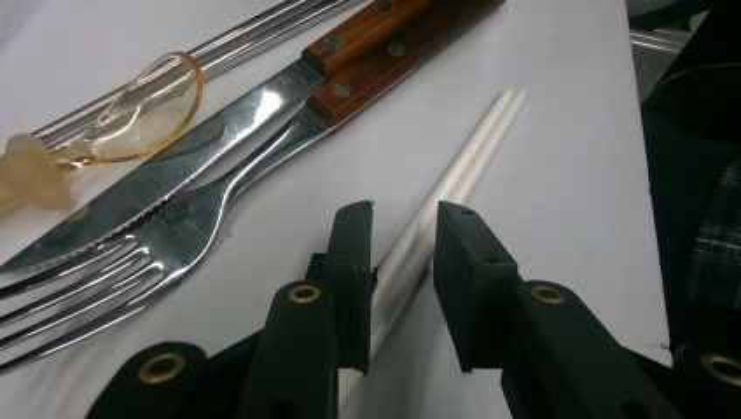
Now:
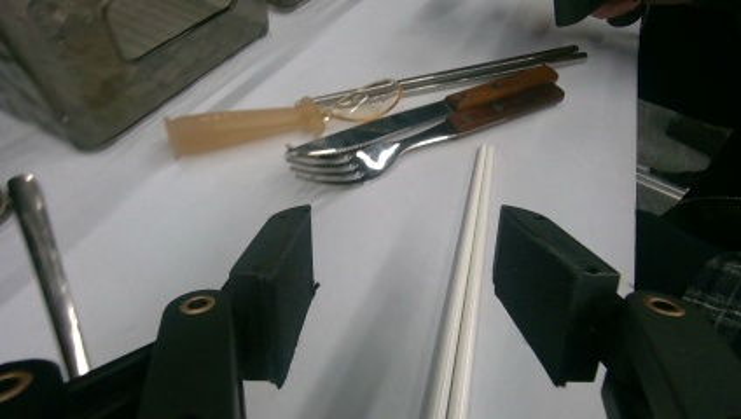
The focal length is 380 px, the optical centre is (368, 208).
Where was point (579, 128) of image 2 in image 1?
[538, 45]
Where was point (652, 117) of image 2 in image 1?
out of view
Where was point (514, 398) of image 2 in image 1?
out of view
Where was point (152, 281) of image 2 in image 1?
out of view
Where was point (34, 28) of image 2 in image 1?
out of view
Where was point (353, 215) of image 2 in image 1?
hidden
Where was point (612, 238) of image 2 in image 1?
[621, 254]
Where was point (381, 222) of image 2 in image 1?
hidden
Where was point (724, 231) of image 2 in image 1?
[731, 116]
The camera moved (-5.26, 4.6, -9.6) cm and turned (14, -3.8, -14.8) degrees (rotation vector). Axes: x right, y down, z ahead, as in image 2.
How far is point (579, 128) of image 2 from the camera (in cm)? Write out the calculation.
Match in image 1: (538, 45)
Lens distortion: small
Without the rotation = (538, 45) rotated by (-14, 3.8, 14.8) degrees = (582, 191)
Shift in y = 191 - 128 = 63 px
Pixels from centre = 191 - 208 = -17 px
Depth = (focal length * move down - pixels from centre * move ahead) / shift = (380 * 4.6 - (-17) * (-9.6)) / 63 = (1748 - 163.2) / 63 = 1584.8 / 63 = 25.2 cm
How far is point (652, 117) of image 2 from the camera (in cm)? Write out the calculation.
Match in image 1: out of view, so can't triangulate
Depth by eye ≈ 122.2 cm
